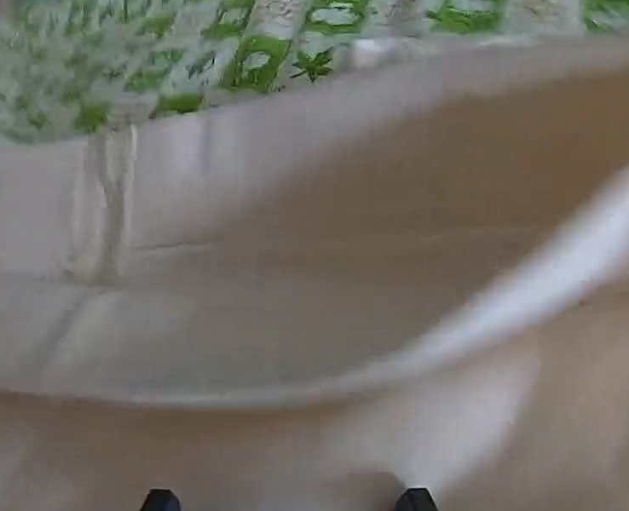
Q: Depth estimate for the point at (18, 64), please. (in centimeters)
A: 45.3
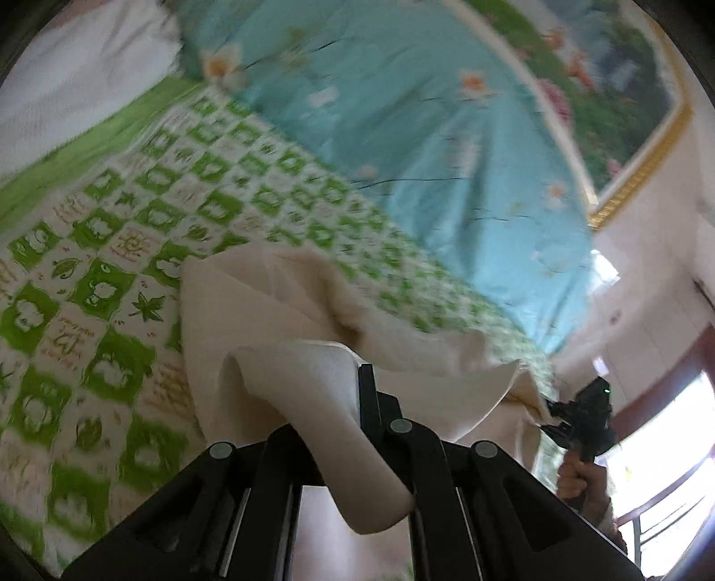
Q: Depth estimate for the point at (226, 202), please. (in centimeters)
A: 26.5
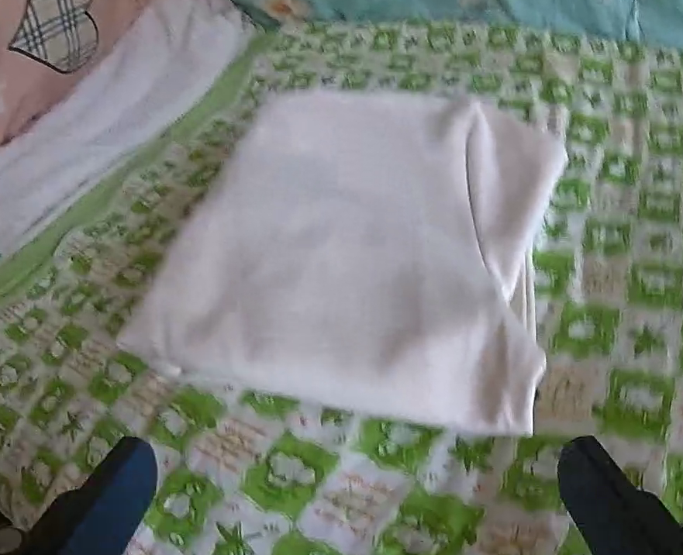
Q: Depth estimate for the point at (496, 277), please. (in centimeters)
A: 27.6
